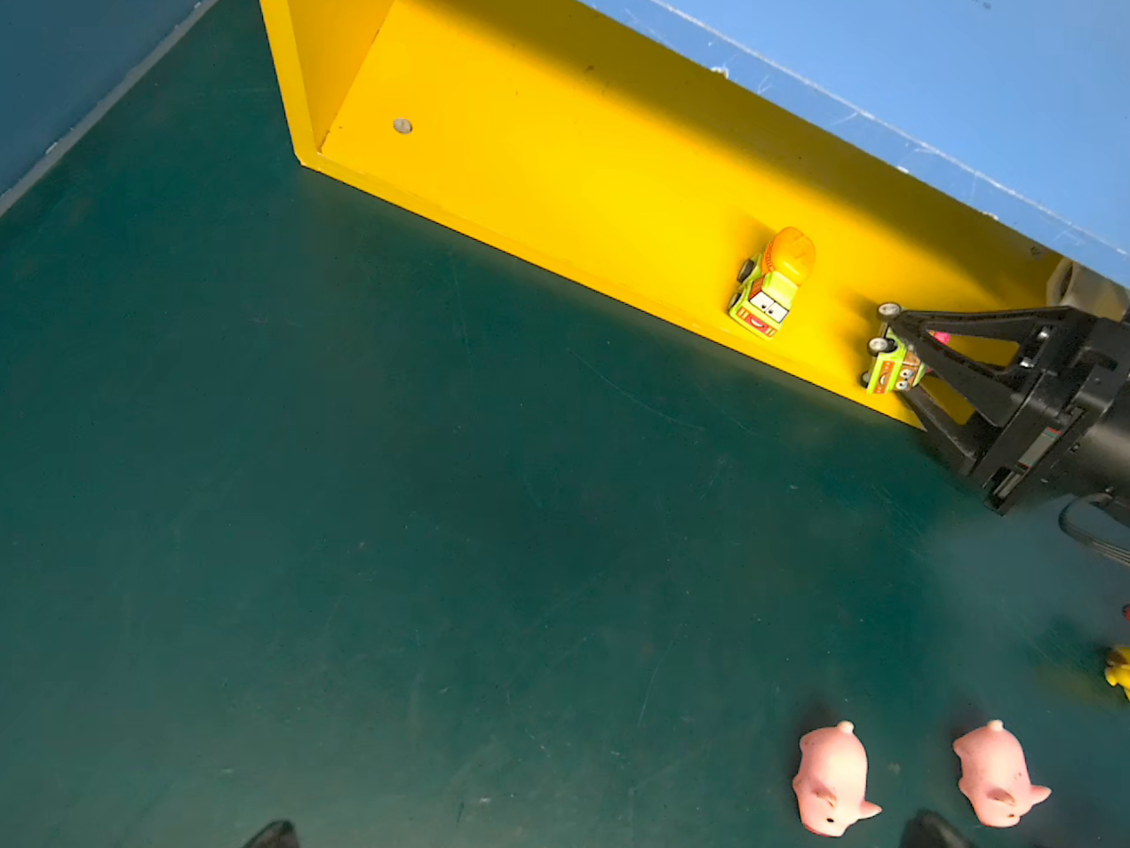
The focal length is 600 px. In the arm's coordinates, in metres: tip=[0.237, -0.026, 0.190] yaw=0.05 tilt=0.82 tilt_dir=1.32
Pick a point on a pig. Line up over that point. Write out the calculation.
Pig: at (997, 785)
Going straight down, the gripper lands at: (477, 745)
Error right in the picture: about 0.258 m
Error up in the picture: about -0.024 m
Picture right, in the arm's axes = (cos(yaw), sin(yaw)) = (cos(0.05), sin(0.05)) = (0.999, 0.050)
Picture up, in the arm's axes = (-sin(yaw), cos(yaw)) = (-0.050, 0.999)
Move = error right * picture right + error up * picture up = 0.258 * (0.999, 0.050) + (-0.024) * (-0.050, 0.999) = (0.259, -0.011) m
Target = tip + move = (0.237, -0.026) + (0.259, -0.011) = (0.496, -0.037) m
Length of the move = sqrt(0.259^2 + (-0.011)^2) = 0.259 m
Already lined up (within 0.02 m)? 0.259 >= 0.02, so no
